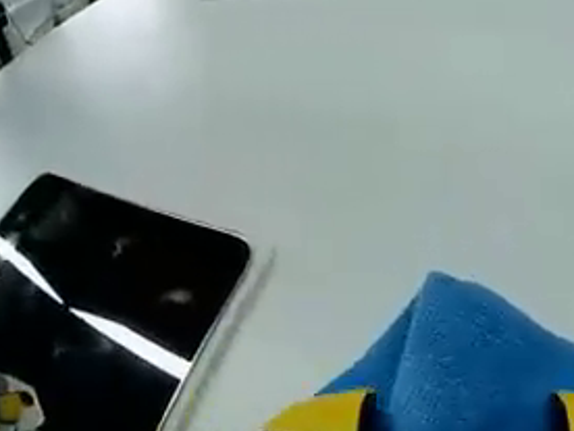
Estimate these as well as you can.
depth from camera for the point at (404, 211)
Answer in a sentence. The depth is 0.189 m.
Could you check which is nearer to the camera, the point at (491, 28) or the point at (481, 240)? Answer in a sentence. Pretty sure it's the point at (481, 240).
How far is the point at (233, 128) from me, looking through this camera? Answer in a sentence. It's 0.274 m away.
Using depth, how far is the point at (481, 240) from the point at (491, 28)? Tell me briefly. About 0.236 m, straight-line.
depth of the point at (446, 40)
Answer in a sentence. It's about 0.304 m away.
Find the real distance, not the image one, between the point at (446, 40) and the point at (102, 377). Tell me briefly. ~0.317 m
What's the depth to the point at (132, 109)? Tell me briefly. 0.338 m from the camera.
